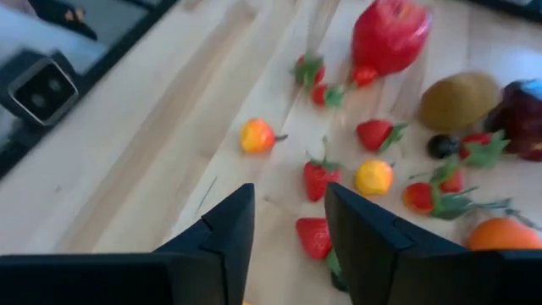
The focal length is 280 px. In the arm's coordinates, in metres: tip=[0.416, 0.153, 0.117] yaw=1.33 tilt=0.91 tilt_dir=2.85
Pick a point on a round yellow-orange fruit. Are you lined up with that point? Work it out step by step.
Round yellow-orange fruit: at (500, 234)
Going straight down, the gripper lands at: (272, 257)
Gap right in the image: about 0.172 m
Gap up in the image: about 0.012 m
Image right, in the arm's axes = (cos(yaw), sin(yaw)) = (cos(1.33), sin(1.33)) = (0.238, 0.971)
Image up, in the arm's axes = (-sin(yaw), cos(yaw)) = (-0.971, 0.238)
Move = gap right * image right + gap up * image up = 0.172 * (0.238, 0.971) + 0.012 * (-0.971, 0.238) = (0.029, 0.170) m
Goal = tip + move = (0.416, 0.153) + (0.029, 0.170) = (0.445, 0.323) m
Length of the move = sqrt(0.029^2 + 0.170^2) = 0.172 m
Lined up (within 0.02 m)? 0.172 >= 0.02, so no
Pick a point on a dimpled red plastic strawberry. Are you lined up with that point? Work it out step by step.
Dimpled red plastic strawberry: at (320, 169)
Going straight down, the gripper lands at: (272, 257)
Gap right in the image: about 0.038 m
Gap up in the image: about 0.064 m
Image right, in the arm's axes = (cos(yaw), sin(yaw)) = (cos(1.33), sin(1.33)) = (0.238, 0.971)
Image up, in the arm's axes = (-sin(yaw), cos(yaw)) = (-0.971, 0.238)
Move = gap right * image right + gap up * image up = 0.038 * (0.238, 0.971) + 0.064 * (-0.971, 0.238) = (-0.053, 0.052) m
Goal = tip + move = (0.416, 0.153) + (-0.053, 0.052) = (0.363, 0.205) m
Length of the move = sqrt((-0.053)^2 + 0.052^2) = 0.074 m
Lined up (within 0.02 m)? 0.074 >= 0.02, so no
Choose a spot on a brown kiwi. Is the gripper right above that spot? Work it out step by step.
Brown kiwi: at (460, 98)
Going straight down, the gripper lands at: (272, 257)
Gap right in the image: about 0.174 m
Gap up in the image: about 0.133 m
Image right, in the arm's axes = (cos(yaw), sin(yaw)) = (cos(1.33), sin(1.33)) = (0.238, 0.971)
Image up, in the arm's axes = (-sin(yaw), cos(yaw)) = (-0.971, 0.238)
Move = gap right * image right + gap up * image up = 0.174 * (0.238, 0.971) + 0.133 * (-0.971, 0.238) = (-0.088, 0.201) m
Goal = tip + move = (0.416, 0.153) + (-0.088, 0.201) = (0.328, 0.354) m
Length of the move = sqrt((-0.088)^2 + 0.201^2) = 0.219 m
Lined up (within 0.02 m)? 0.219 >= 0.02, so no
